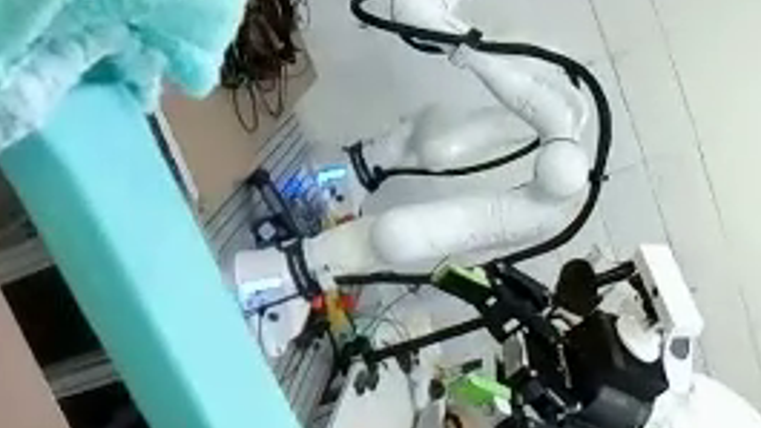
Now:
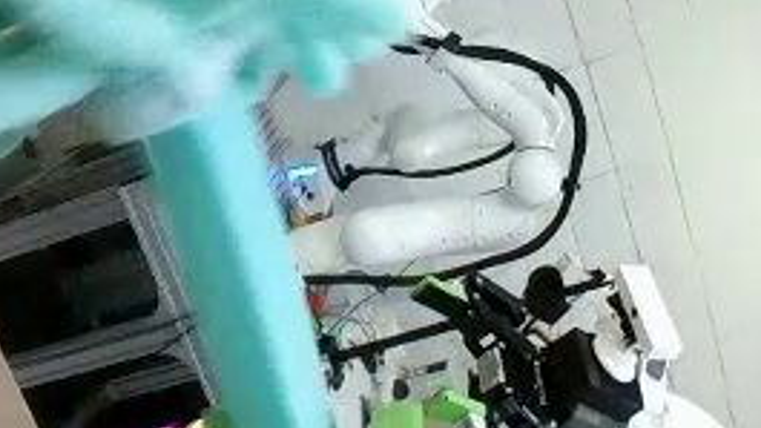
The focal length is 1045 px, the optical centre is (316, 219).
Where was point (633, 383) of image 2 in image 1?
[657, 363]
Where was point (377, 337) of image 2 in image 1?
[411, 336]
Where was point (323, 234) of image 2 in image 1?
[352, 235]
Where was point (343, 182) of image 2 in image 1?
[372, 183]
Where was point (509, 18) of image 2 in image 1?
[533, 14]
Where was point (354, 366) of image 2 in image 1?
[389, 366]
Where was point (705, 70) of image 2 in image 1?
[729, 58]
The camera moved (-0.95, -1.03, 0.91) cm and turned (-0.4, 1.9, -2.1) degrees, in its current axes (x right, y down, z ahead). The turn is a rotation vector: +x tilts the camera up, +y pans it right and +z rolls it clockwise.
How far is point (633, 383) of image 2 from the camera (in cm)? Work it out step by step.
Match in image 1: (657, 363)
Lens distortion: too large to triangulate
Depth: about 71.6 cm
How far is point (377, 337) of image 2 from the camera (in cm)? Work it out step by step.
Match in image 1: (411, 336)
Lens distortion: small
Without the rotation = (411, 336) rotated by (0.4, -1.9, 2.1) degrees = (372, 331)
Shift in y = 331 - 337 = -6 px, too small to triangulate
Depth: about 260.4 cm
